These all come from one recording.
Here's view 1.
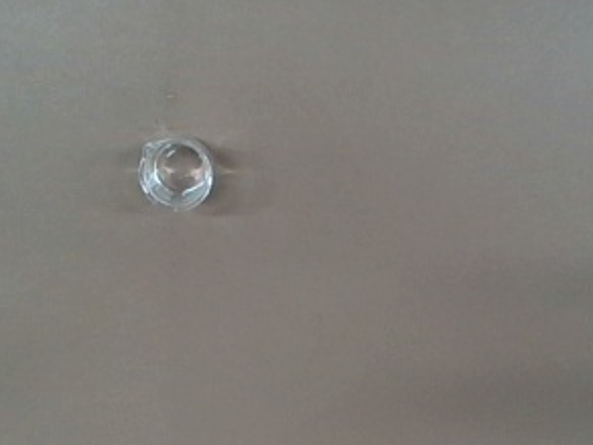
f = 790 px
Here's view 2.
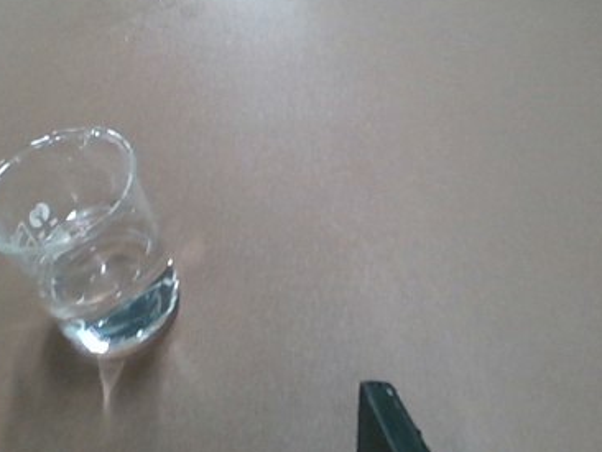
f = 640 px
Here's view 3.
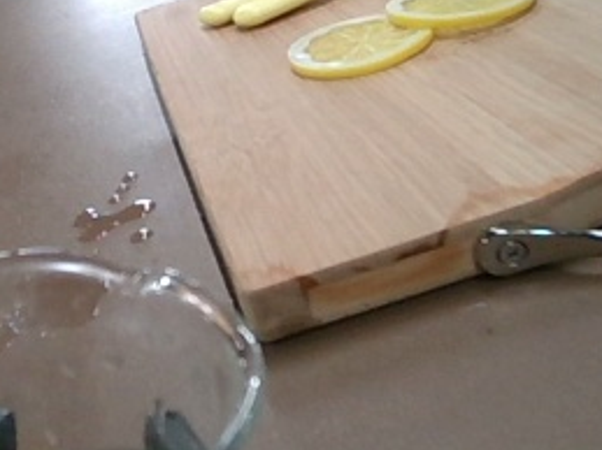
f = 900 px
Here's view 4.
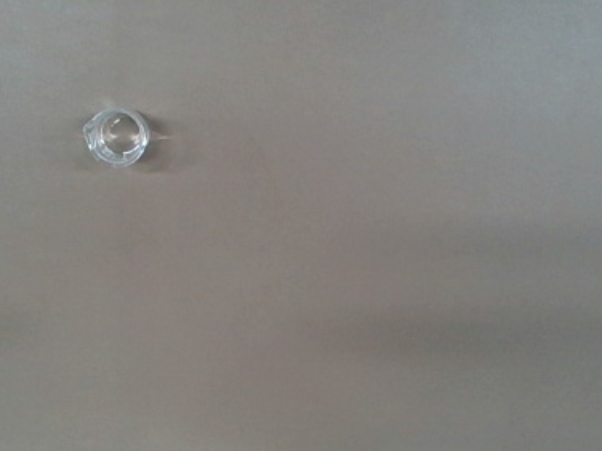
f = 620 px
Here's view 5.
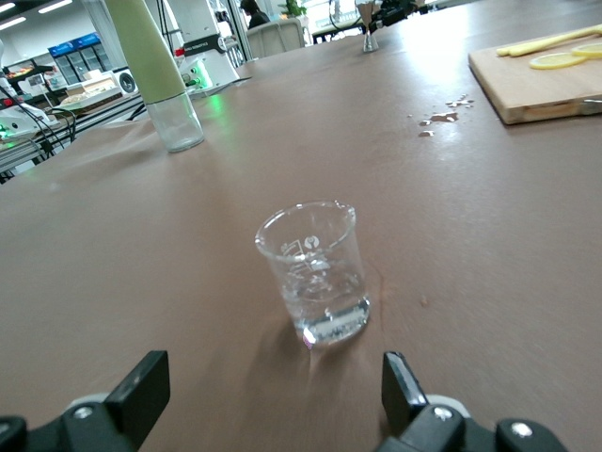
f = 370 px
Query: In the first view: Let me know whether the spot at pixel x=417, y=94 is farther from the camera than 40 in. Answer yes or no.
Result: No
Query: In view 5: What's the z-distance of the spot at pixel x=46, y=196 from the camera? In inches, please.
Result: Looks like 22.8 in.
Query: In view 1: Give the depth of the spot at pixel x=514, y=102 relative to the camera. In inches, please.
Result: Roughly 23.2 in from the viewpoint.
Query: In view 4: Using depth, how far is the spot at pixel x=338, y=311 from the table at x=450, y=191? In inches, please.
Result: I'd say 6.2 in.
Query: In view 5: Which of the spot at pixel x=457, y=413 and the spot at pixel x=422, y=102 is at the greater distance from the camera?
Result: That would be the spot at pixel x=422, y=102.
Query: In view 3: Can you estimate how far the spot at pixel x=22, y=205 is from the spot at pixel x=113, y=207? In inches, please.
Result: Approximately 1.9 in.
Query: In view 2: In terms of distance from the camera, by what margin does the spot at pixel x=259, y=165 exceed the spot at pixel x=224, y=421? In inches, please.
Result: 2.7 in, approximately.
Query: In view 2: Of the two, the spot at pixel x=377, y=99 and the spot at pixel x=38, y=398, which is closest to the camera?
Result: The spot at pixel x=38, y=398 is closest.
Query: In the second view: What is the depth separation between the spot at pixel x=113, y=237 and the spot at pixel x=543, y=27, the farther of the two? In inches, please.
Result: By about 4.7 in.
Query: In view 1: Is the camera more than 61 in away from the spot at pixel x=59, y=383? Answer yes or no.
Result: No
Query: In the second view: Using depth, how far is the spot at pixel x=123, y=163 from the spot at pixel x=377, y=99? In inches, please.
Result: Somewhere around 4.8 in.
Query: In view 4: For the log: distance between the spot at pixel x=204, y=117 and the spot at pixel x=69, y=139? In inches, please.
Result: 4.9 in or so.
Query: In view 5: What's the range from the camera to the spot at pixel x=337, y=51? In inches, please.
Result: Somewhere near 48.5 in.
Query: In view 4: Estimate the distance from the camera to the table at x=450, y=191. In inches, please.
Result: Approximately 23.8 in.
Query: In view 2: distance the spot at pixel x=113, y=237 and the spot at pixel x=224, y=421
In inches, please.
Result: approx 2.4 in
